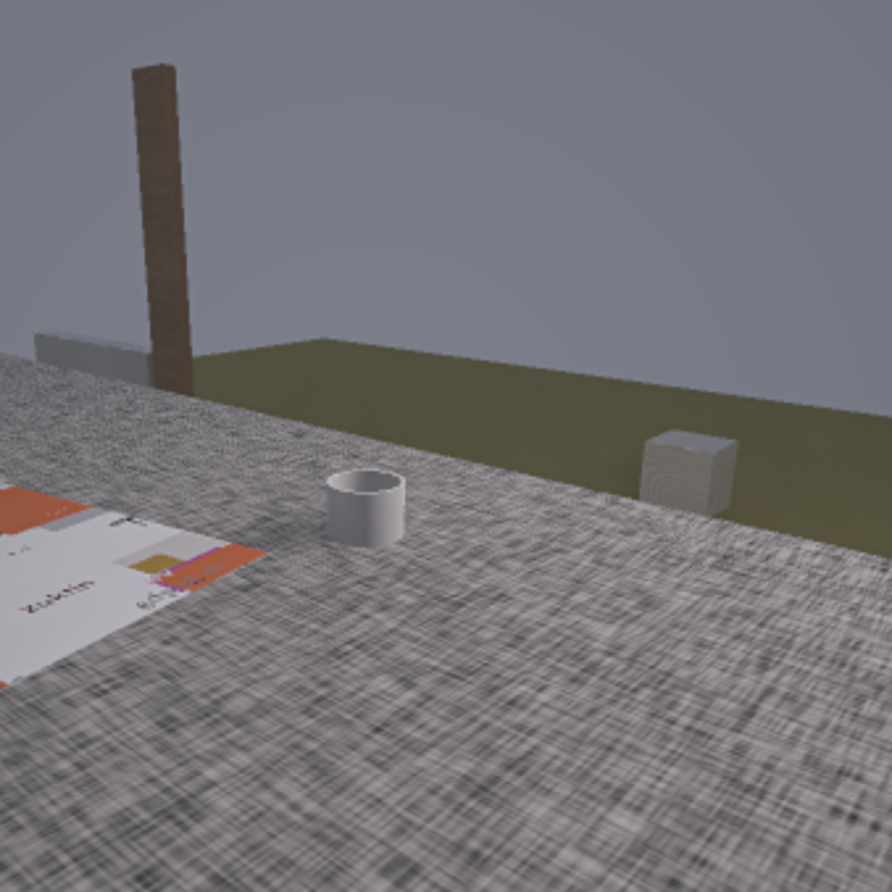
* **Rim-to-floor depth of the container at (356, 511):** 2.4 centimetres
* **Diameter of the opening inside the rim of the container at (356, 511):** 4.0 centimetres
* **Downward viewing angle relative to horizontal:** 15 deg
